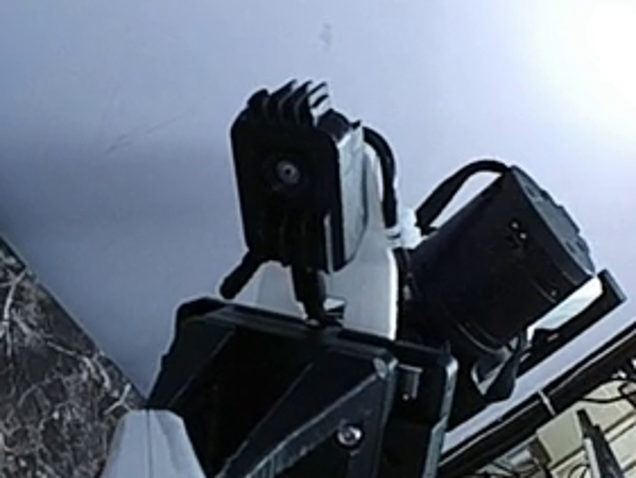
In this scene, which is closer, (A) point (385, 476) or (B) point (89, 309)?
(A) point (385, 476)

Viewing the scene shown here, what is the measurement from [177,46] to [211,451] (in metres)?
0.62

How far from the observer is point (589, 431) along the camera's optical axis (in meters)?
0.88

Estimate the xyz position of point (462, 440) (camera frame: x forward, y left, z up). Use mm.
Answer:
(949, -188, -249)

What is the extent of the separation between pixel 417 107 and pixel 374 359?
626mm

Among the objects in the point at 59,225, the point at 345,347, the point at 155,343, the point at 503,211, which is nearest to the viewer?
the point at 345,347

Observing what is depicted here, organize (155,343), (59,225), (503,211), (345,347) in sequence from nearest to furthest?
1. (345,347)
2. (503,211)
3. (59,225)
4. (155,343)

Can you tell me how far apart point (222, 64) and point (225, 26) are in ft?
0.13

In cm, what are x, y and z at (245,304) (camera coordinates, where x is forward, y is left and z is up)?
(26.4, 2.5, -2.2)

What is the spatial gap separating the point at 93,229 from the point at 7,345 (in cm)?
22.0

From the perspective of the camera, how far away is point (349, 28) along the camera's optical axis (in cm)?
79.5

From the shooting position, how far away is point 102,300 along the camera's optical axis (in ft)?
2.84

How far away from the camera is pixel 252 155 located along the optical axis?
237mm

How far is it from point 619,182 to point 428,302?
2.128 ft

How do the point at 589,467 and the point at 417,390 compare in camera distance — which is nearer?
the point at 417,390

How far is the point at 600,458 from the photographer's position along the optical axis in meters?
0.86

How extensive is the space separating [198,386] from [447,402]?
3.23 inches

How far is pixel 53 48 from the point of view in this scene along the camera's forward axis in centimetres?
77.7

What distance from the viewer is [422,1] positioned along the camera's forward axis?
79.2 cm

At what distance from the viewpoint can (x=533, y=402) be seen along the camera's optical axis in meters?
0.94

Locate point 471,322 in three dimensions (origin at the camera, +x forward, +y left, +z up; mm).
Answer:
(302, -61, -32)

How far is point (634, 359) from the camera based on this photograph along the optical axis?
919mm

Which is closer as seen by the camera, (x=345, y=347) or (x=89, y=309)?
(x=345, y=347)
